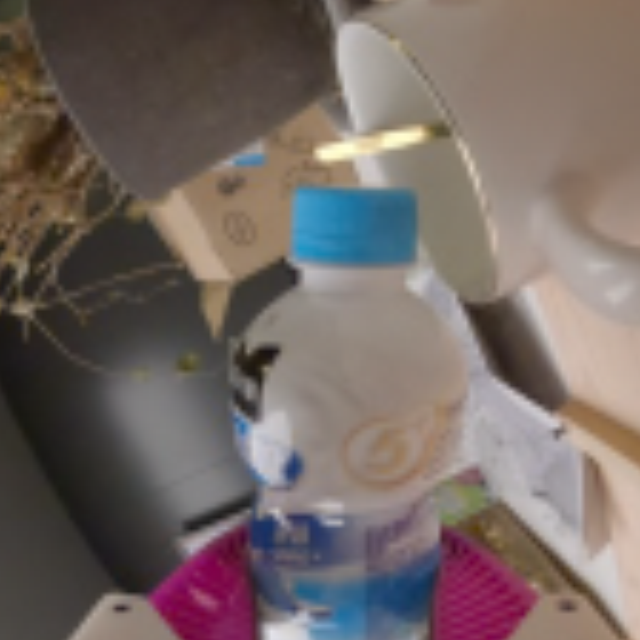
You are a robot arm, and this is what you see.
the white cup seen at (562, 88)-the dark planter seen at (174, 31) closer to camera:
the white cup
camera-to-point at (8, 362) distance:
245.7 cm
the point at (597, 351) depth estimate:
22.9 cm
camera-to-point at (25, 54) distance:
28.6 cm
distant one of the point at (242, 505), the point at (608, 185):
the point at (242, 505)
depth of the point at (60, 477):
249.9 cm
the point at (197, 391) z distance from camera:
246.0 cm
